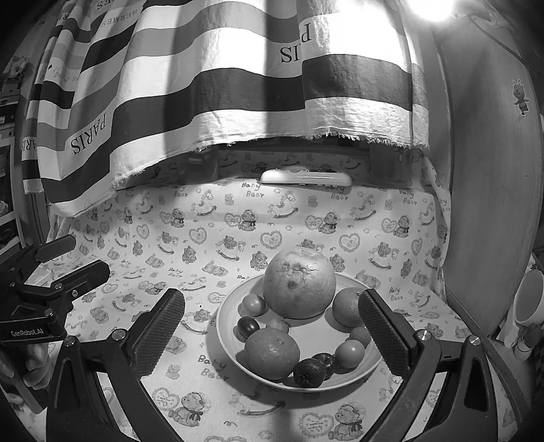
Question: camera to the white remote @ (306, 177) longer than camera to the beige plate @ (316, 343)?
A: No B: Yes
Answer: B

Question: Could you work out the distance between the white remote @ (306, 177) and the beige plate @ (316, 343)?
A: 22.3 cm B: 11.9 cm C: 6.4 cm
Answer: A

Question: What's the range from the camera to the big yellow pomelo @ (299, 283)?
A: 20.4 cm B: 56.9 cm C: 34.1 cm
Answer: A

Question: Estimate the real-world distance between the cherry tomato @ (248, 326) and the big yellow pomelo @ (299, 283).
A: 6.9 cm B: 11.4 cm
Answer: A

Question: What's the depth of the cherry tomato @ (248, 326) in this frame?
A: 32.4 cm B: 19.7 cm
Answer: B

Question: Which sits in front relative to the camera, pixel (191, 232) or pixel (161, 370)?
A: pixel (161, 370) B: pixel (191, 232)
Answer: A

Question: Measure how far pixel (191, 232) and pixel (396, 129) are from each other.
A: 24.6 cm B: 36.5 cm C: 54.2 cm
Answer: B

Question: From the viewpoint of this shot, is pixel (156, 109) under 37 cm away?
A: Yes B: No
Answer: A

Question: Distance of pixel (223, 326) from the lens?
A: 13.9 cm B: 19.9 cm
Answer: B

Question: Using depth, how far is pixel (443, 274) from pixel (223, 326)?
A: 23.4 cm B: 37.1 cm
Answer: B

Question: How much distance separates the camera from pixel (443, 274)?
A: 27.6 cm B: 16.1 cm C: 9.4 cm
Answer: A

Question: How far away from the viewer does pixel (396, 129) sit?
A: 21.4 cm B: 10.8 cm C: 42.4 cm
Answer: A

